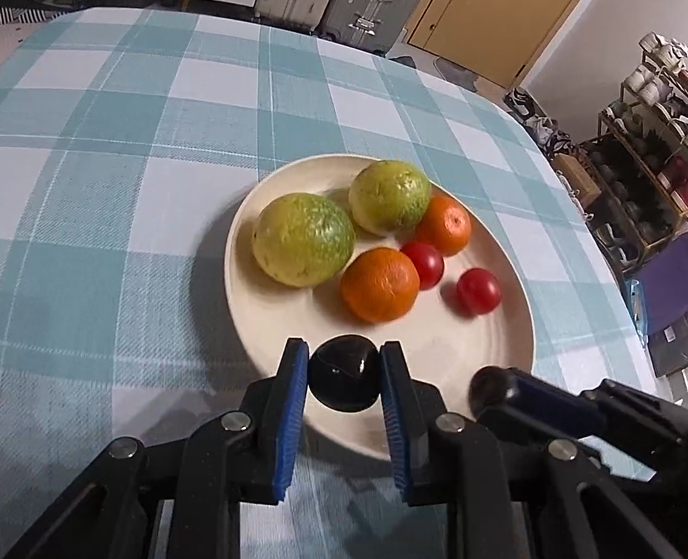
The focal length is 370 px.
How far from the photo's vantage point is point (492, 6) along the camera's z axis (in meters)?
1.649

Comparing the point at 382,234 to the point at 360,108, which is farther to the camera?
the point at 360,108

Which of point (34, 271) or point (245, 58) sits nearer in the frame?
point (34, 271)

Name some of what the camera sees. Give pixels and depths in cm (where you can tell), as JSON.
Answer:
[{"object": "table", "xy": [50, 178], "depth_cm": 17.2}, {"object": "big cream plate", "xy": [475, 360]}, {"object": "dark plum-like fruit", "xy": [343, 373], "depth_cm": 12.0}]

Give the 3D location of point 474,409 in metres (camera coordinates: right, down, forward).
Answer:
(0.053, 0.054, 0.141)

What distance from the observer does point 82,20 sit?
260 mm

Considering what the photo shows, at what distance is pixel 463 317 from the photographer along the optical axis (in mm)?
239

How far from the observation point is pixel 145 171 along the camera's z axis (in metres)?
0.205

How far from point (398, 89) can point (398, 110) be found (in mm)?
55

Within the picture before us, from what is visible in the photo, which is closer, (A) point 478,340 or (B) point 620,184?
(A) point 478,340

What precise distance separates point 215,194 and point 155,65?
0.552ft

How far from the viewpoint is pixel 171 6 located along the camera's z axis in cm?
115.7

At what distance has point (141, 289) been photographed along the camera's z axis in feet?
0.553

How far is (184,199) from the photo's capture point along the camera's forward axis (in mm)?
206

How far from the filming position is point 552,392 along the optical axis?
5.31 inches

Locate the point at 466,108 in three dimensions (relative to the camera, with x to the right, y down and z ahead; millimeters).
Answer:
(169, -233, 455)

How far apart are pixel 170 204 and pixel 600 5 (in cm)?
270.3

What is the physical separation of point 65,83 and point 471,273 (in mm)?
350
